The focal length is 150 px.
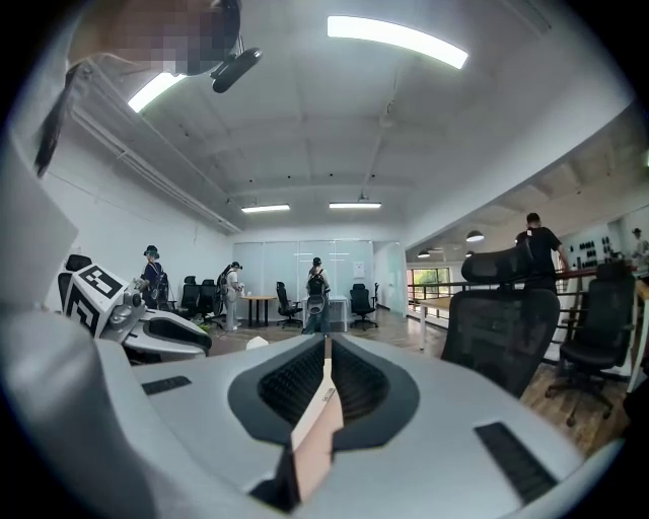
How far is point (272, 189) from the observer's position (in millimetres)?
3638

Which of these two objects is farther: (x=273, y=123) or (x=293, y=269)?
(x=293, y=269)

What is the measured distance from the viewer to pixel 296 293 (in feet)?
13.948

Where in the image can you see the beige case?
[316,436]

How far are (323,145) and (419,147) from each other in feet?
6.615

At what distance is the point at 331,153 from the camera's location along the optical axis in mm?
2885

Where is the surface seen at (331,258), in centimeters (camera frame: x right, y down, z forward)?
(8.1, -2.8, 436.1)

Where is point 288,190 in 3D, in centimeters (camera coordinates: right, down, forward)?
(-104.2, -183.6, 372.8)

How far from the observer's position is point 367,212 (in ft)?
14.961

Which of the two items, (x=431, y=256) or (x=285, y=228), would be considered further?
(x=431, y=256)

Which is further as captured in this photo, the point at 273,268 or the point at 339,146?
the point at 273,268

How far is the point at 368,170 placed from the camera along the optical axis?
3.228 metres

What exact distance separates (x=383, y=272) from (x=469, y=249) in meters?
3.907

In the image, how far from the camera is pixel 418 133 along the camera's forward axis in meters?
2.170

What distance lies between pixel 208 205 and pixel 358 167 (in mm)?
4074

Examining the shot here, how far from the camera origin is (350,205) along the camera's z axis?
10.971 feet

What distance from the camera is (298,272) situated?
4338 mm

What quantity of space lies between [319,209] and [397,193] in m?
2.362
